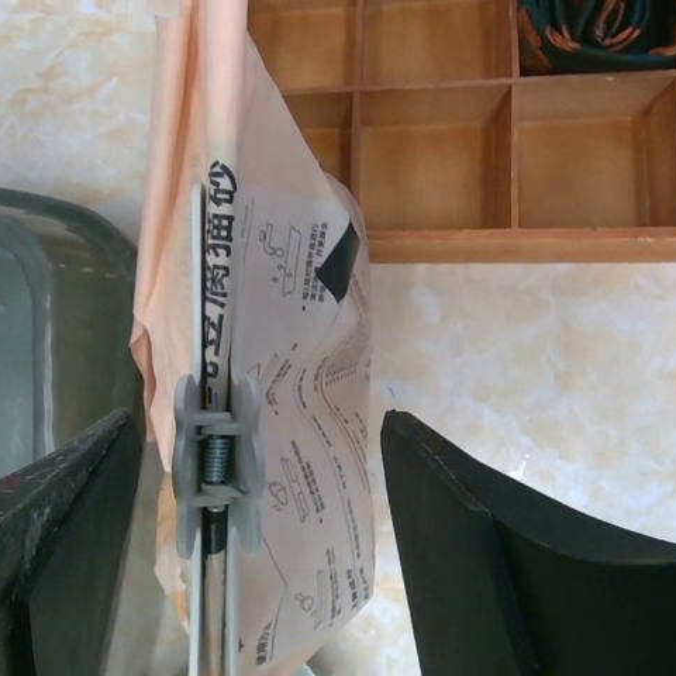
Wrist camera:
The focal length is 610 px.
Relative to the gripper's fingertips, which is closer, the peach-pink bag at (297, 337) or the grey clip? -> grey clip
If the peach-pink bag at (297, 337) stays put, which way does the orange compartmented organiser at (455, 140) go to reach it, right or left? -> left
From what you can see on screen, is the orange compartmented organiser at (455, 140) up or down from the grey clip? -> up
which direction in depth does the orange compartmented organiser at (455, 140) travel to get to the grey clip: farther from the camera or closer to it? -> closer
